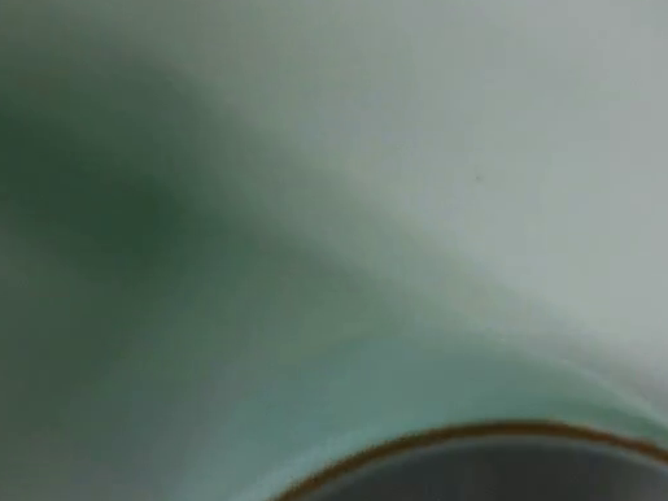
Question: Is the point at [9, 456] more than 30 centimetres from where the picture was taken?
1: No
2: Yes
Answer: 1

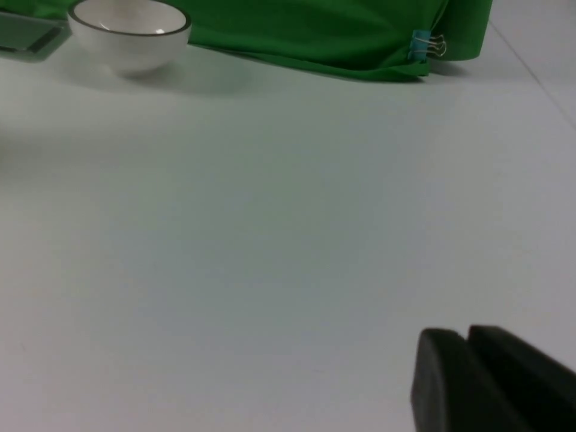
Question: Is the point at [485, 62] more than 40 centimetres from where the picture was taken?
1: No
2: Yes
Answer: 2

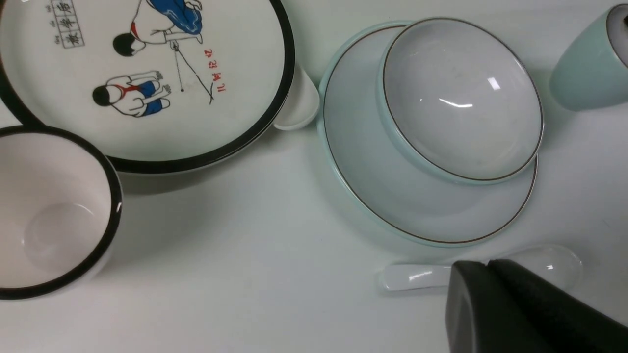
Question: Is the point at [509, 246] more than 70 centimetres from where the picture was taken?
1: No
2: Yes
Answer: 1

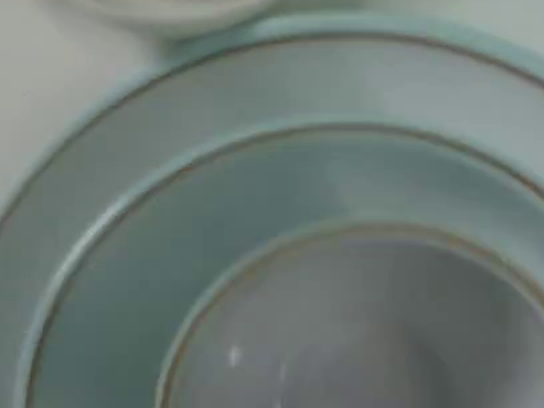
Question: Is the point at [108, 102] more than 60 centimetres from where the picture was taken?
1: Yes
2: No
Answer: 2

